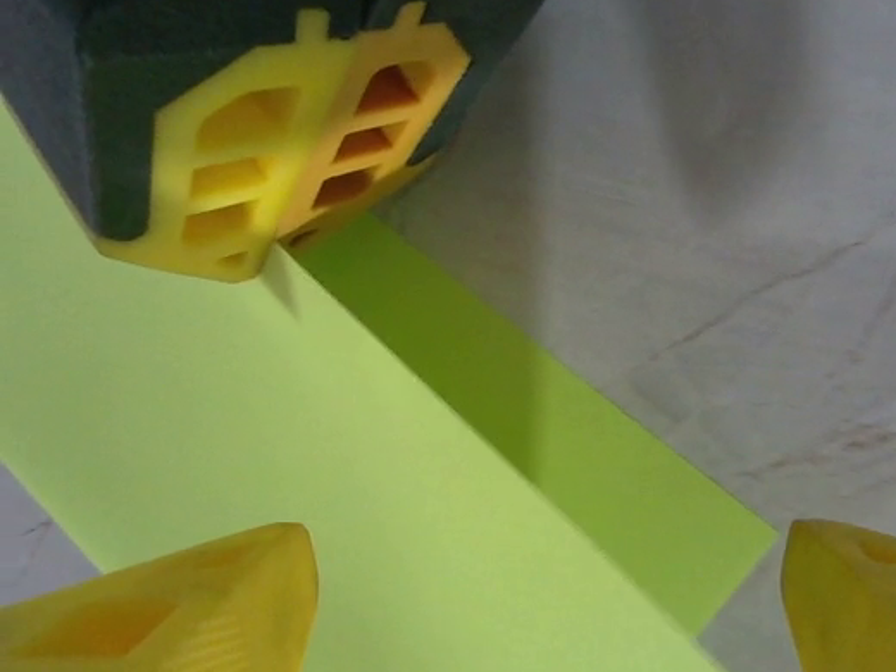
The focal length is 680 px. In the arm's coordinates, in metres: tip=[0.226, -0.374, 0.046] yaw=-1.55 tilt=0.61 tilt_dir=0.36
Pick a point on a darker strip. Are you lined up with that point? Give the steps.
Darker strip: at (584, 448)
Where the gripper would land if lowered straight down: (570, 533)
Error right in the picture ≈ 0.000 m
Error up in the picture ≈ 0.012 m
Picture right, in the arm's axes = (cos(yaw), sin(yaw)) = (cos(-1.55), sin(-1.55)) = (0.021, -1.000)
Picture up, in the arm's axes = (-sin(yaw), cos(yaw)) = (1.000, 0.021)
Move = error right × picture right + error up × picture up = 0.000 × (0.021, -1.000) + 0.012 × (1.000, 0.021) = (0.012, 0.000) m
Goal = tip + move = (0.226, -0.374) + (0.012, 0.000) = (0.238, -0.374) m
Length of the move = √(0.012² + 0.000²) = 0.012 m
Lined up (within 0.02 m)? 0.012 < 0.02, so yes
